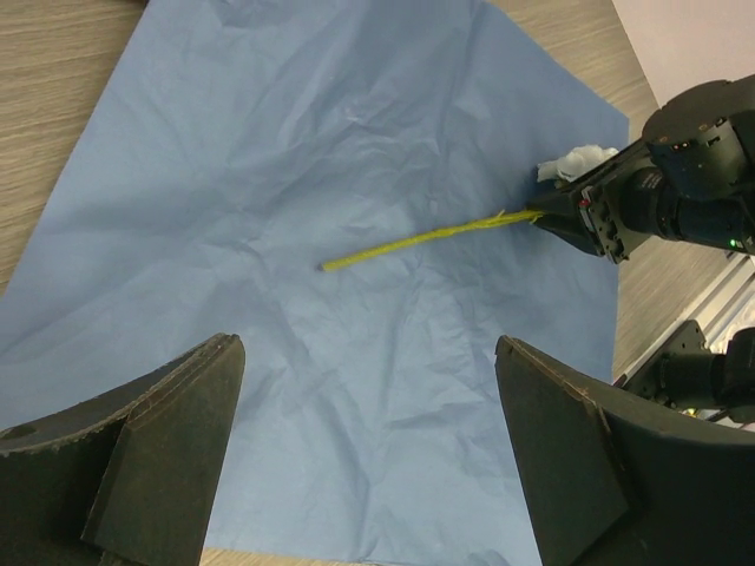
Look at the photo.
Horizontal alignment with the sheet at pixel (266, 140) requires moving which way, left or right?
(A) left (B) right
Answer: A
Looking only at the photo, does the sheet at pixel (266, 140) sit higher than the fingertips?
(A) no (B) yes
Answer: B
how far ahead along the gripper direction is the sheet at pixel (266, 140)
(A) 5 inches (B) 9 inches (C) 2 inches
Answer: B
